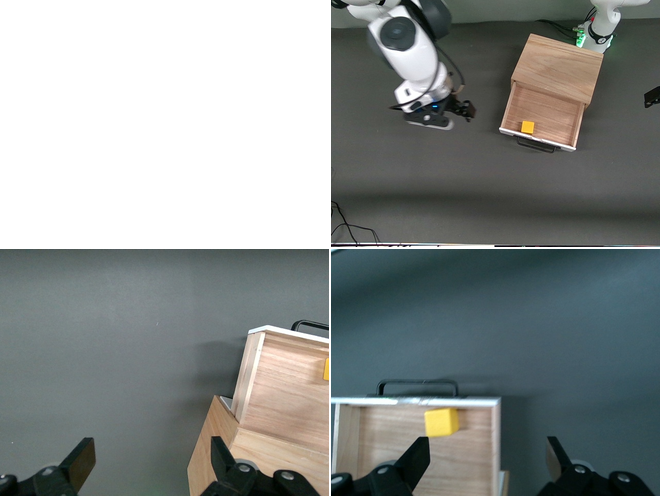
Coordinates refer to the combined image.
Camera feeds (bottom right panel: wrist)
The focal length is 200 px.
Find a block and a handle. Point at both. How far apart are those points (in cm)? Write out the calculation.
Block: pixel (441, 422), depth ≈ 38.0 cm
Handle: pixel (418, 381), depth ≈ 50.9 cm
Difference across the image ≈ 12.1 cm
Depth difference = 50.9 - 38.0 = 12.9 cm
Straight-line distance = sqrt(difference across the image^2 + depth difference^2) = sqrt(12.1^2 + 12.9^2) = 17.7 cm
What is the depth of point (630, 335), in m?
0.459
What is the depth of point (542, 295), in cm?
46.9
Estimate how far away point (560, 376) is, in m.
0.485
